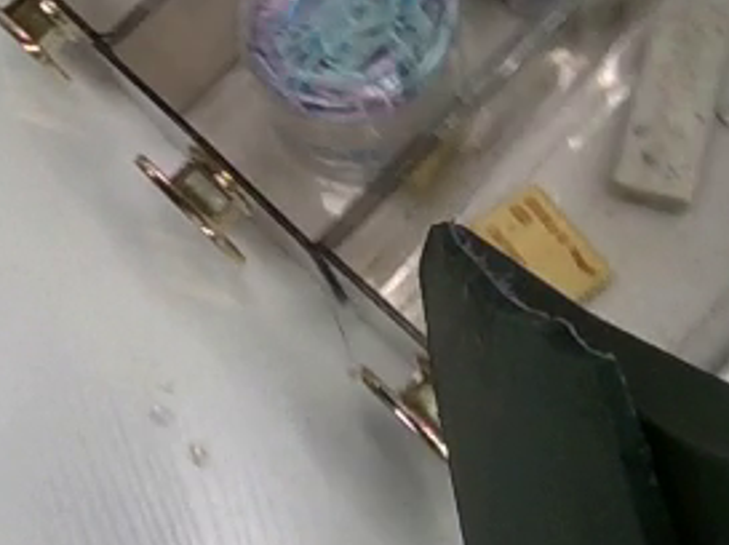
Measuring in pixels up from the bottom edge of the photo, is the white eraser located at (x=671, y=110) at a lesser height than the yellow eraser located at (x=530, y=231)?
No

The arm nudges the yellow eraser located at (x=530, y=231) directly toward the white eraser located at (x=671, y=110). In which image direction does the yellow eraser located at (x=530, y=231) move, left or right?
Right

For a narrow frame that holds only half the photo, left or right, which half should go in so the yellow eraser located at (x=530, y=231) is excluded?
Left

